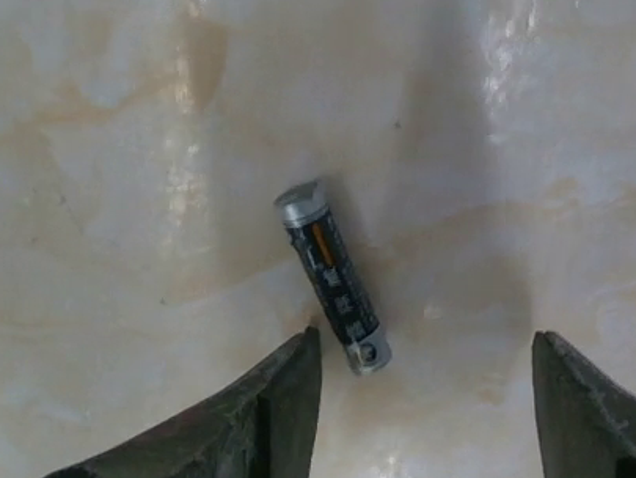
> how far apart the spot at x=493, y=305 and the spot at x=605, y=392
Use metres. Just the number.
0.051
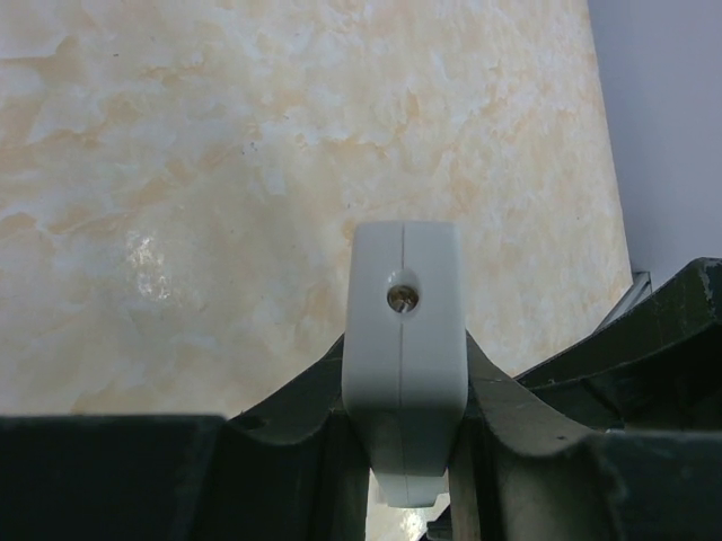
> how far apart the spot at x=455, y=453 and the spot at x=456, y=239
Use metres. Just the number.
0.047
